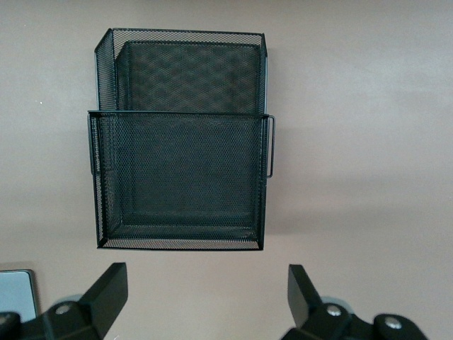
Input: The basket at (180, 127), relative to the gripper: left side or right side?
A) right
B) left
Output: B
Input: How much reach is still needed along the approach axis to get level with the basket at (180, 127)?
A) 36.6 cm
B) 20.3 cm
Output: A
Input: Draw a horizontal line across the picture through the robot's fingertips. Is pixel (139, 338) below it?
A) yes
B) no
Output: A
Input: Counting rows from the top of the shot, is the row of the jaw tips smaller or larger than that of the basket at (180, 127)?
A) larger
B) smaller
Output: A
